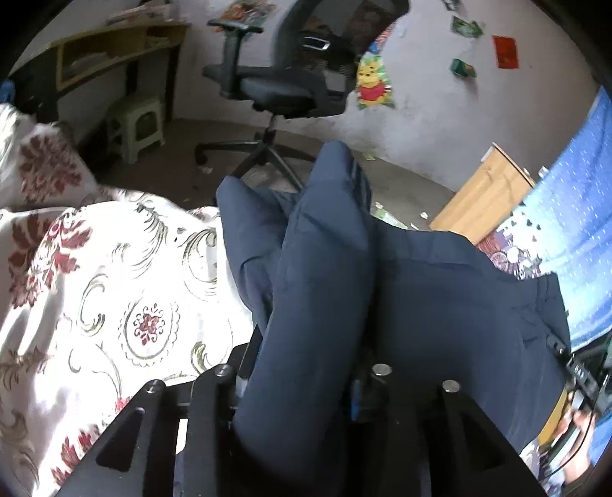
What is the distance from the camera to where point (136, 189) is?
31.40 inches

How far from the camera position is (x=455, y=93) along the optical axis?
1129mm

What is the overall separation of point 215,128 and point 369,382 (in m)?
1.577

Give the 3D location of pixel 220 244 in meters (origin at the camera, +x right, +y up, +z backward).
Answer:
(-0.090, 0.022, -0.244)

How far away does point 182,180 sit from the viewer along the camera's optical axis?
905mm

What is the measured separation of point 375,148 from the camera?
1618mm

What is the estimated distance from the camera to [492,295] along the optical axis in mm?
154

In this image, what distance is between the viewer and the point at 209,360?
0.630 ft

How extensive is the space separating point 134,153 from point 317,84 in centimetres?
93.4

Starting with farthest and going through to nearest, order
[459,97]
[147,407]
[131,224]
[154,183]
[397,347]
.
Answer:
[459,97] → [154,183] → [131,224] → [397,347] → [147,407]

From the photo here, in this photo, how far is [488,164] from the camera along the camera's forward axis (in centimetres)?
90.1

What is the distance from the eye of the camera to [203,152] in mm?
1048

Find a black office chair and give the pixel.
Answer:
(283, 80)

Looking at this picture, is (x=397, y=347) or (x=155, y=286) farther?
(x=155, y=286)

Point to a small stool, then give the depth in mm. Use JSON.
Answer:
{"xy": [138, 126], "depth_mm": 793}

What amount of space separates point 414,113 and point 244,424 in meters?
1.937

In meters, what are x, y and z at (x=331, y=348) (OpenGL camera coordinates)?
(0.010, -0.030, -0.081)

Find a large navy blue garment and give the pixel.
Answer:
[440,291]

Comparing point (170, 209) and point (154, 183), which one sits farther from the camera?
point (154, 183)

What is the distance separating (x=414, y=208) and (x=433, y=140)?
0.729 meters

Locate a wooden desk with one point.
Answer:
(115, 50)
